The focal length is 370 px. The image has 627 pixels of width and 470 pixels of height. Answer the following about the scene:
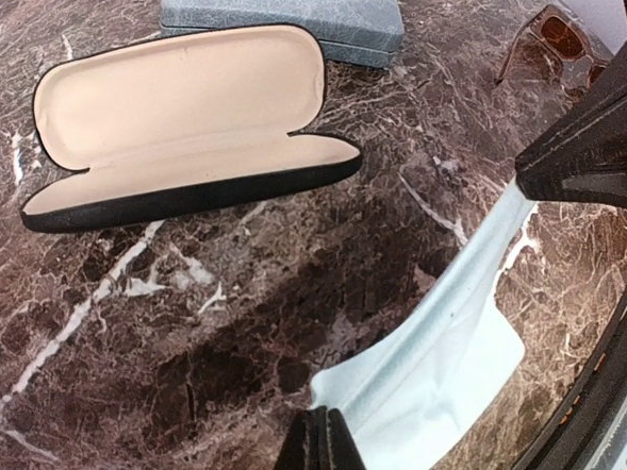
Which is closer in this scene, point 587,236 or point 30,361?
point 30,361

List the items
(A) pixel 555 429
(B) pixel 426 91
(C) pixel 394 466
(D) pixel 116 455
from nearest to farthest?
(D) pixel 116 455 < (C) pixel 394 466 < (A) pixel 555 429 < (B) pixel 426 91

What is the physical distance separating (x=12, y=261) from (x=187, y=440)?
0.131m

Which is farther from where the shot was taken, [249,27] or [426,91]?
[426,91]

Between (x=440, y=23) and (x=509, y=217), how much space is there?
0.778 ft

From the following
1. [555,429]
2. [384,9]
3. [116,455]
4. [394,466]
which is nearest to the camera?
[116,455]

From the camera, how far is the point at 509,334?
18.8cm

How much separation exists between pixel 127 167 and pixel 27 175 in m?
0.072

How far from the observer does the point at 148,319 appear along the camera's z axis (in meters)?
0.157

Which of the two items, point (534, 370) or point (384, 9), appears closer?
point (534, 370)

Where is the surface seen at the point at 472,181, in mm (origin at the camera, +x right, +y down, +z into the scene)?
(102, -34, 219)

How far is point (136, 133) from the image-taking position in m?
0.173

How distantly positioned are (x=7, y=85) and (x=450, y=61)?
1.111ft

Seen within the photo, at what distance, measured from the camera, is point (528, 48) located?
0.298 m

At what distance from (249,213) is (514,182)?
4.93 inches

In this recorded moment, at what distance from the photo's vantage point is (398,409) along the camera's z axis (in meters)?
0.163

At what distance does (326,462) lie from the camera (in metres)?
0.068

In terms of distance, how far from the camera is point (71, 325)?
14.7cm

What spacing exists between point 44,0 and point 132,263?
26.8 cm

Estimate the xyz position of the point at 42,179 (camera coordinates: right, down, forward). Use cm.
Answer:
(-15.5, -3.1, 16.7)

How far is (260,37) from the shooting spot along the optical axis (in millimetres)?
169

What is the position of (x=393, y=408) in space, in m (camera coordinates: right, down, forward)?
(0.039, 0.085, 0.162)

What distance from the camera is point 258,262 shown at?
177mm
